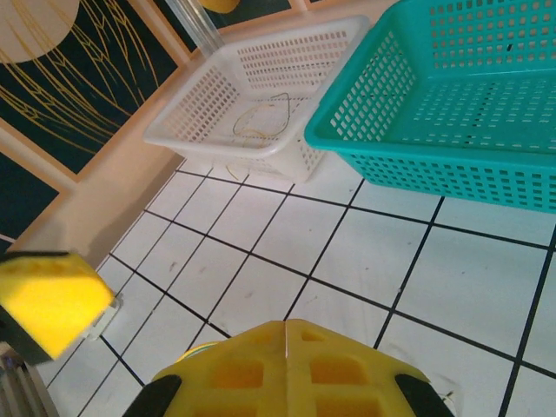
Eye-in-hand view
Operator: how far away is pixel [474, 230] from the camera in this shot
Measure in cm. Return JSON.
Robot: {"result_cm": 32.5}
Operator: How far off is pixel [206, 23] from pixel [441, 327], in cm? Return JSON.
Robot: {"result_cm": 72.1}
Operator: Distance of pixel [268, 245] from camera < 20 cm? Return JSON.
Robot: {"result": false}
